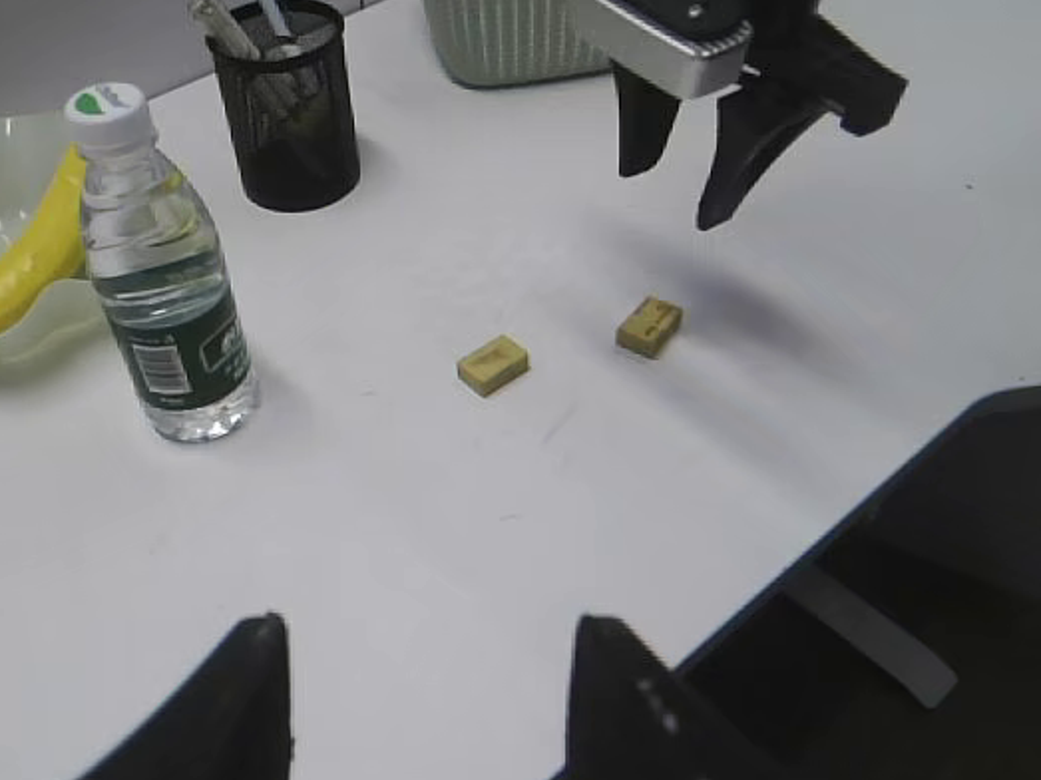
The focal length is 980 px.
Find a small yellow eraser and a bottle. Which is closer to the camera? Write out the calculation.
Small yellow eraser: pixel (498, 361), depth ≈ 49.4 cm
Bottle: pixel (158, 271), depth ≈ 41.5 cm
Compare the depths: 41.5 < 49.4
Closer: bottle
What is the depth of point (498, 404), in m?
0.489
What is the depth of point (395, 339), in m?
0.529
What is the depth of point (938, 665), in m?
1.114
